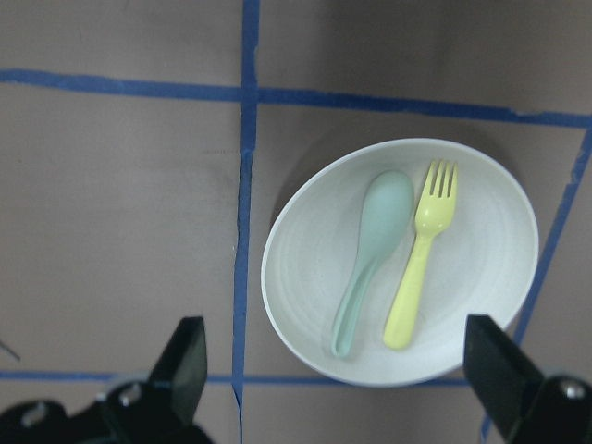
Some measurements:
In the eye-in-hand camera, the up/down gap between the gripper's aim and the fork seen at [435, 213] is 1.5 cm up.
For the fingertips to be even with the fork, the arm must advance 14.4 cm.
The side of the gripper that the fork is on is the right.
